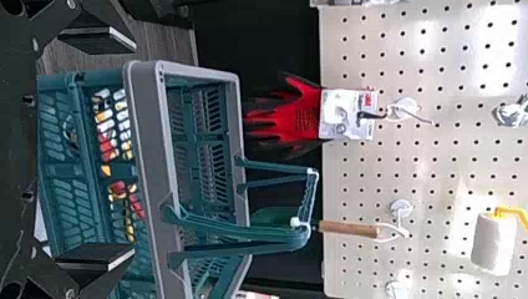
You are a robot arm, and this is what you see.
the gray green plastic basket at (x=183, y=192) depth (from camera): 45.5 cm
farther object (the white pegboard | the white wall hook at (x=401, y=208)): the white wall hook
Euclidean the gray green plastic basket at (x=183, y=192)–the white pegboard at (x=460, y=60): 48.4 cm
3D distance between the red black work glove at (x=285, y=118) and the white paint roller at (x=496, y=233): 33.1 cm
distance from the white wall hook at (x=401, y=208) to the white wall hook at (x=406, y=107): 17.8 cm
